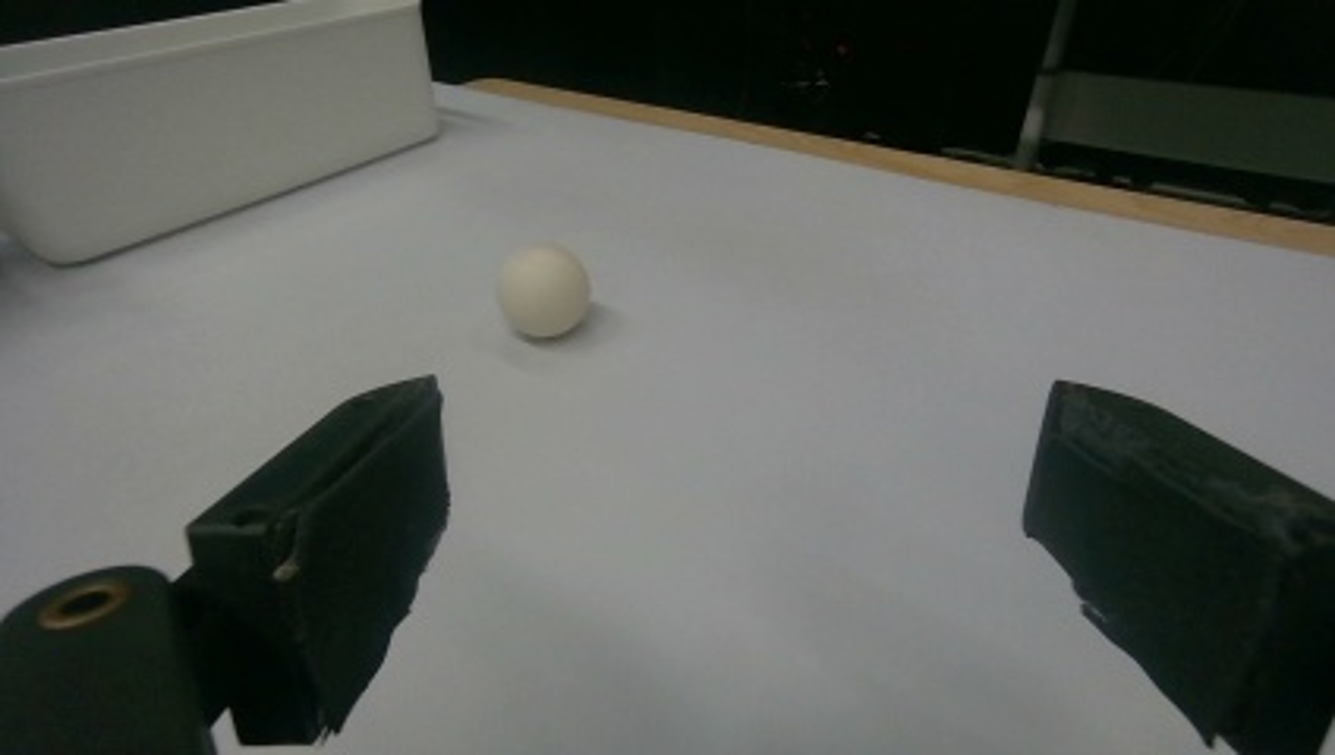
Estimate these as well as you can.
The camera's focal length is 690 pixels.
Prompt: Looking at the small cream-white smooth ball at pixel (543, 290), how wide is it?
Response: 38 mm

Prompt: Could you estimate how far the wooden strip at pixel (1220, 221) is from the camera?
Response: 384 mm

